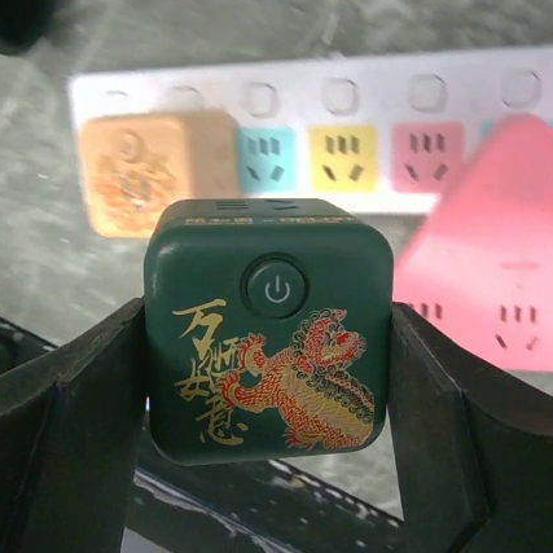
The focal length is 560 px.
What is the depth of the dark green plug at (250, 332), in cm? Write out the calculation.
Actual span ≈ 5.4 cm
Edges: (148, 332), (389, 332)
Apparent span = 389 - 148 = 241 px
Distance = focal length · actual span / apparent span = 560 · 5.4 / 241 = 12.5 cm
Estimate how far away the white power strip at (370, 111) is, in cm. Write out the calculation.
Actual span ≈ 7.7 cm
Edges: (370, 57), (370, 213)
Apparent span = 213 - 57 = 156 px
Distance = focal length · actual span / apparent span = 560 · 7.7 / 156 = 27.6 cm
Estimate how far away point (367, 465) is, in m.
0.366
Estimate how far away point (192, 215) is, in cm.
13.7
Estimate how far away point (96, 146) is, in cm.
25.5
